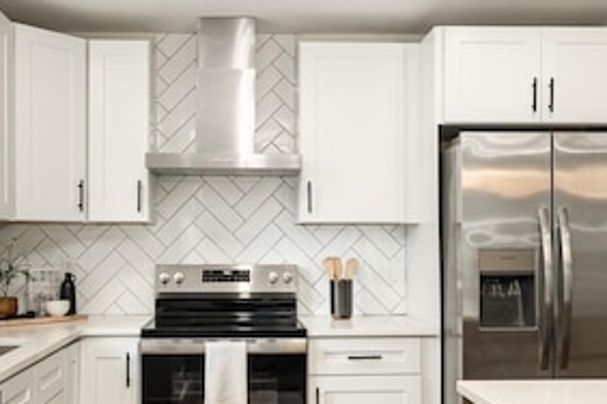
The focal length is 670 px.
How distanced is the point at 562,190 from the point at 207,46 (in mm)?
1881

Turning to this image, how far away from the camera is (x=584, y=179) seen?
3141 millimetres

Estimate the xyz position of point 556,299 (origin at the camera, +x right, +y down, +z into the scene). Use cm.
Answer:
(112, 44, 306)

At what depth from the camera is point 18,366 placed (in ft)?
7.33

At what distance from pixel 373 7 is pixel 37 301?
2.37 meters

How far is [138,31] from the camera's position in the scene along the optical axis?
3782 millimetres

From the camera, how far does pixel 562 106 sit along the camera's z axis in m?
3.42

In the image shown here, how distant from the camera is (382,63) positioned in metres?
3.65

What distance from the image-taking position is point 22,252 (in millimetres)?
3701

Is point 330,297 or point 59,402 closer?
point 59,402

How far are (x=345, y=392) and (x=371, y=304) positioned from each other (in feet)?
2.34

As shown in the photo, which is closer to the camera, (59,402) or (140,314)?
(59,402)

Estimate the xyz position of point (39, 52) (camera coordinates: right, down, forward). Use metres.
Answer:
(-1.31, -0.74, 3.29)

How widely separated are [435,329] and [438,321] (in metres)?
0.05

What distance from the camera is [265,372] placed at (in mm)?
3127

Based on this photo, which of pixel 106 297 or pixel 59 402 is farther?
pixel 106 297

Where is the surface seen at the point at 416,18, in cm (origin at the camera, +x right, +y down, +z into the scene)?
(59, -97, 366)

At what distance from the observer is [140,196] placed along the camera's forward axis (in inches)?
138

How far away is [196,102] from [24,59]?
0.88 m

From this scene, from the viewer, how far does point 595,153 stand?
3.15 m

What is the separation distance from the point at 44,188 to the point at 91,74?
682 mm
